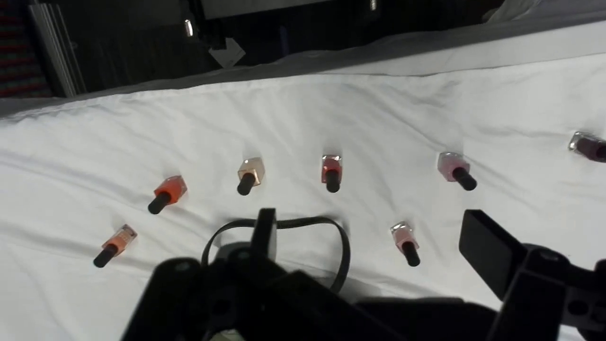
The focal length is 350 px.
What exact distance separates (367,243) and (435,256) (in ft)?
0.37

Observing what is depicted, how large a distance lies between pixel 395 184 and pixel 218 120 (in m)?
0.27

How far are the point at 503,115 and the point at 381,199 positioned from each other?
0.20m

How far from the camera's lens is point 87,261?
0.59m

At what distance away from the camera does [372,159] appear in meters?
0.50

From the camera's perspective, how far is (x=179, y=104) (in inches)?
18.95

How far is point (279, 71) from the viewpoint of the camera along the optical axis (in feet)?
1.55

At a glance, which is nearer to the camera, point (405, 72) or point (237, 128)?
point (405, 72)

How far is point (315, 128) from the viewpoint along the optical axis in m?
0.49

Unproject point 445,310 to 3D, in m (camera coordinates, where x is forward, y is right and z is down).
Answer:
(0.092, 0.038, 0.037)

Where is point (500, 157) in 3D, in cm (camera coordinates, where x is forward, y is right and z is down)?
(49.0, 27.7, -2.0)

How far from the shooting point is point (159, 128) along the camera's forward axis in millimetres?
496

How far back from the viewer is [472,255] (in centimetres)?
15.2

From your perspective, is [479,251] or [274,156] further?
[274,156]

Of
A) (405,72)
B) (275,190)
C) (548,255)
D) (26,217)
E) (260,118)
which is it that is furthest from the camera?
(26,217)

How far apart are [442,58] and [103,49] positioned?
4.221 feet

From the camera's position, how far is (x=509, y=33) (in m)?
0.44

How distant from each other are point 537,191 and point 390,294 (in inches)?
10.83

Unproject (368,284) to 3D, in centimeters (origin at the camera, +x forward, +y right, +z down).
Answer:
(58.1, 10.7, 18.8)

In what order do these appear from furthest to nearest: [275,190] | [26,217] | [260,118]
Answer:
1. [26,217]
2. [275,190]
3. [260,118]

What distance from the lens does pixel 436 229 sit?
53.9 cm

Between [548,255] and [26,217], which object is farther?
[26,217]

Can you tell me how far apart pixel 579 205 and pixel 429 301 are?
0.55 m
